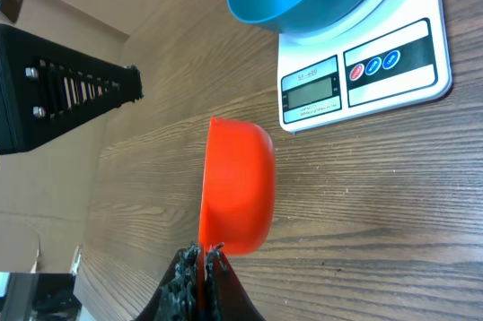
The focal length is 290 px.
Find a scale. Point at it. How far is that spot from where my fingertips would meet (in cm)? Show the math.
Where the fingertips would meet: pixel (207, 265), depth ≈ 9.5 cm
Scale: pixel (364, 66), depth ≈ 25.9 cm
Ahead = object depth - fingertip depth = 25.9 - 9.5 = 16.4 cm
Right of the fingertips ≈ 14.1 cm
Down from the fingertips ≈ -11.7 cm
Total distance = √(ahead² + right² + down²) = √(16.4² + 14.1² + (-11.7)²) = 24.6 cm
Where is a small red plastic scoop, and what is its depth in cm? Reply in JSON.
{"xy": [239, 187], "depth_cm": 11.4}
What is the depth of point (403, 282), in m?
0.22
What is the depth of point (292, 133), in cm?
33.2
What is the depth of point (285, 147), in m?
0.34
